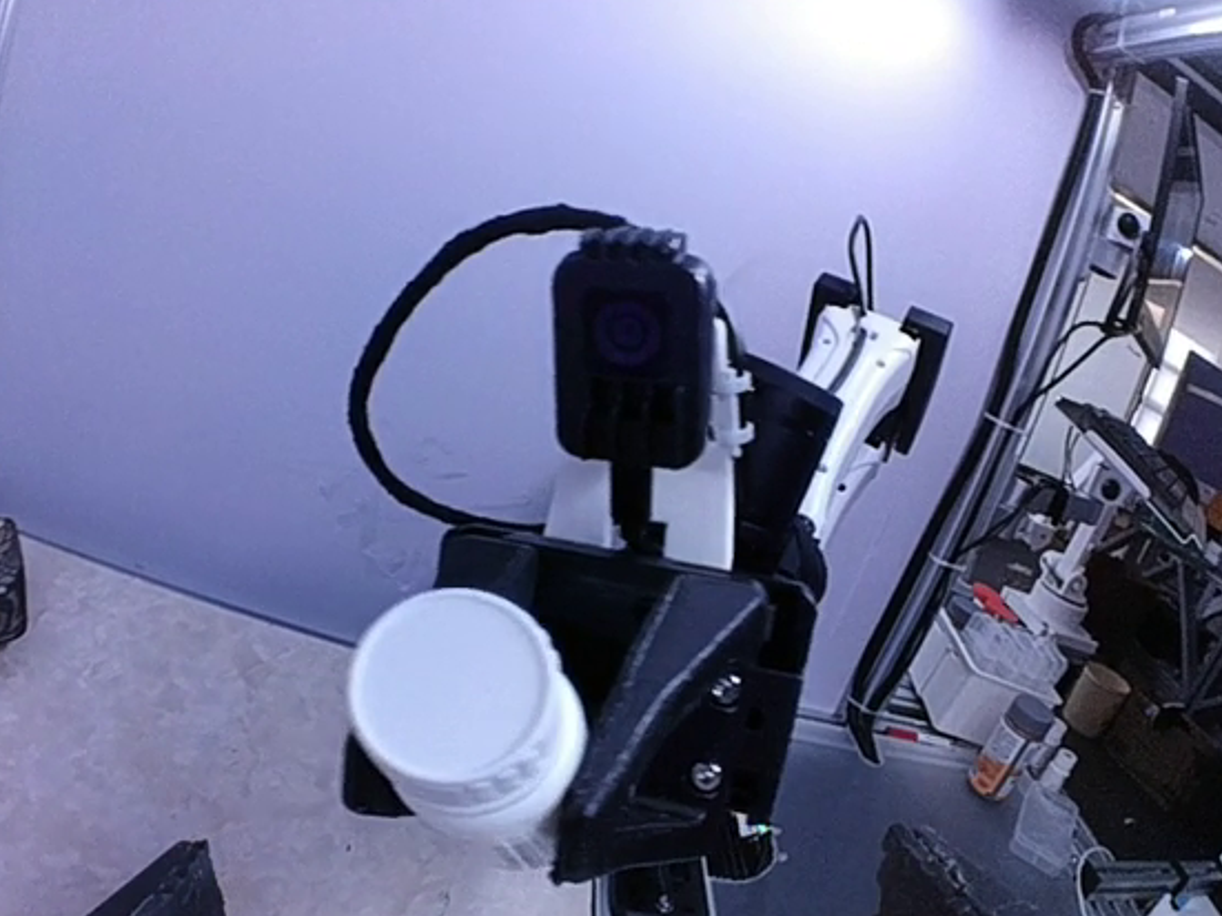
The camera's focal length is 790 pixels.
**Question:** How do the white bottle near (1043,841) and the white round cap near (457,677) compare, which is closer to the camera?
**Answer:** The white round cap

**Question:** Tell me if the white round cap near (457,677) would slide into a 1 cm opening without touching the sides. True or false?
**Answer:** False

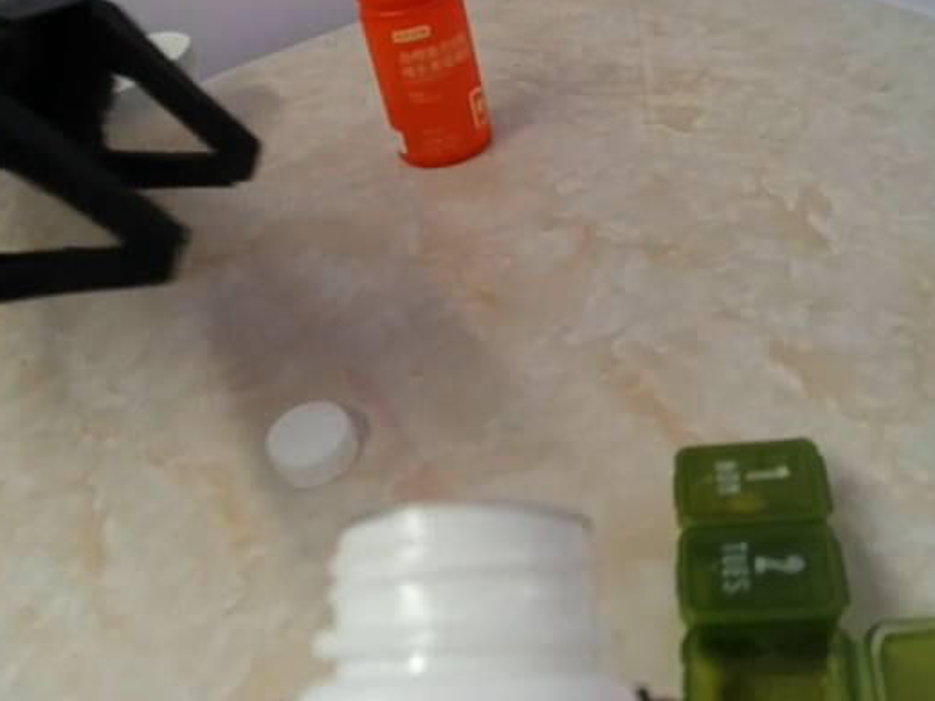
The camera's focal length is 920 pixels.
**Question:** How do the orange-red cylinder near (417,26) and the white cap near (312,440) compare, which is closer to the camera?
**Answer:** The white cap

